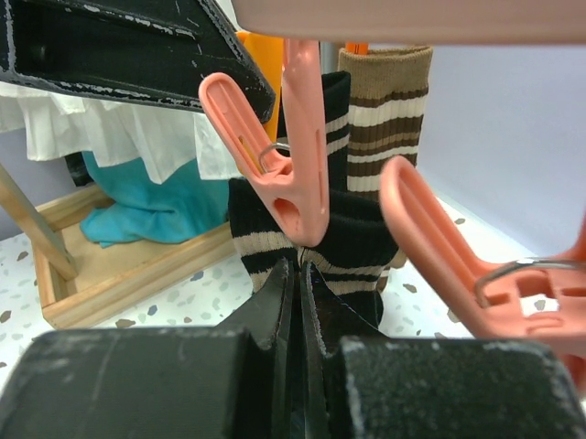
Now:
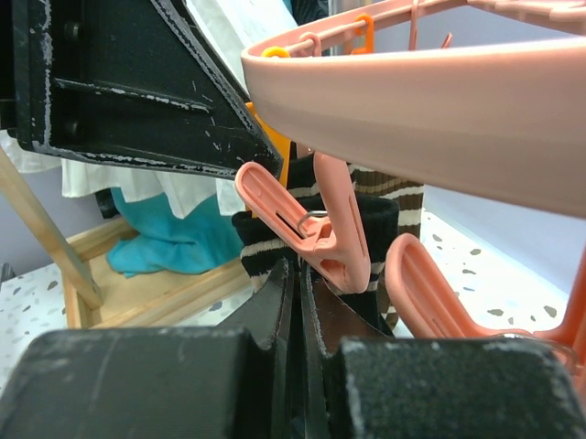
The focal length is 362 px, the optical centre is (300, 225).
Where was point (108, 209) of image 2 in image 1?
[80, 176]
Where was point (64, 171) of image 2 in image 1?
[28, 132]
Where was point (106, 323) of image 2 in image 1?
[81, 294]
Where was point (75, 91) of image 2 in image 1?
moved
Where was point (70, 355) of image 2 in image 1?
on the gripper
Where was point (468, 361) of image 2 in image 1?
on the gripper
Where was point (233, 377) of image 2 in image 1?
on the gripper
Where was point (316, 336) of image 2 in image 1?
on the gripper
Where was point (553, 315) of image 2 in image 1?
hidden
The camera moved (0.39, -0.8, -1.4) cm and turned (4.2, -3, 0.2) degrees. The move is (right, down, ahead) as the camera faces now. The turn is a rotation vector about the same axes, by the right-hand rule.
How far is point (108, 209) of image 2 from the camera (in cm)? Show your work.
Same point in image 1: (80, 176)
Lens distortion: small
With the camera's turn undone = (80, 176) rotated by (-4.2, 3, -0.2) degrees = (106, 205)
Shift in y = 205 - 209 = -4 px, too small to triangulate
Estimated depth ~ 64.0 cm
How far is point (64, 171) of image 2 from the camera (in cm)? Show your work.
Same point in image 1: (28, 132)
Lens distortion: small
With the camera's turn undone = (28, 132) rotated by (-4.2, 3, -0.2) degrees = (60, 164)
Shift in y = 164 - 171 = -7 px, too small to triangulate
Estimated depth ~ 45.4 cm
